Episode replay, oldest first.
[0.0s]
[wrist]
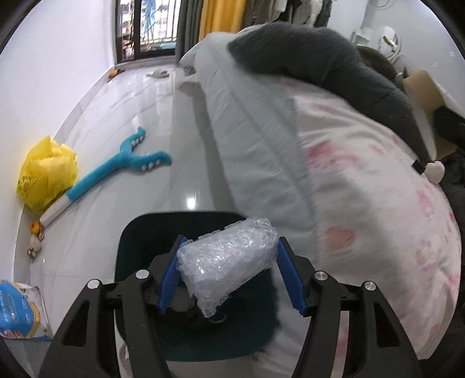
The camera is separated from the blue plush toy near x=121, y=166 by 62 centimetres.
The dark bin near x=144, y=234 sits 27 centimetres from the camera.
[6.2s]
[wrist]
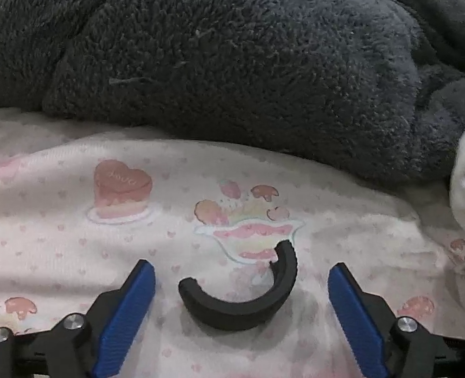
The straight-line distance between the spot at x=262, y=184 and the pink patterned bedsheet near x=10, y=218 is 13 centimetres.
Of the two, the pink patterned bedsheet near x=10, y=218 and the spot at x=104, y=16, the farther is the spot at x=104, y=16.
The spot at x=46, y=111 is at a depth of 15 centimetres.
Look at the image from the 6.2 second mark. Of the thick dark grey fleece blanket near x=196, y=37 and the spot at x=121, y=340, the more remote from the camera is the thick dark grey fleece blanket near x=196, y=37.
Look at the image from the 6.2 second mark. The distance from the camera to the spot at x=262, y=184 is 15 centimetres.
